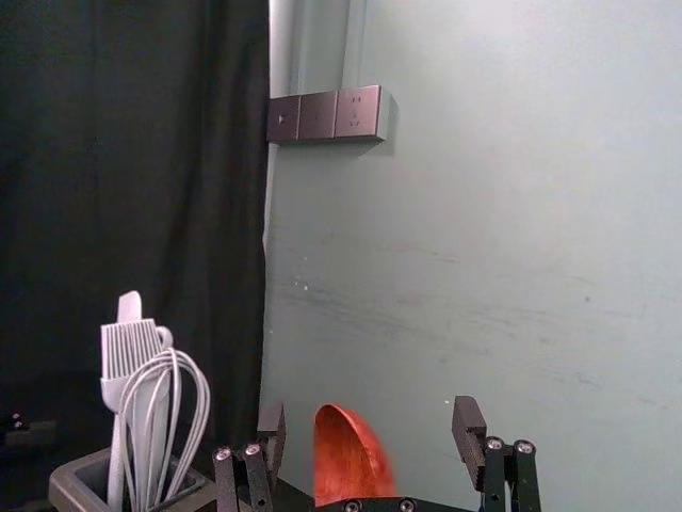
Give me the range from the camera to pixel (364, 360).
It's roughly 78.3 cm from the lens.
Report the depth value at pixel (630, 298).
54.9 cm from the camera.
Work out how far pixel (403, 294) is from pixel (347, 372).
They're about 19.4 cm apart.
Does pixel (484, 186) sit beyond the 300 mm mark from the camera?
Yep
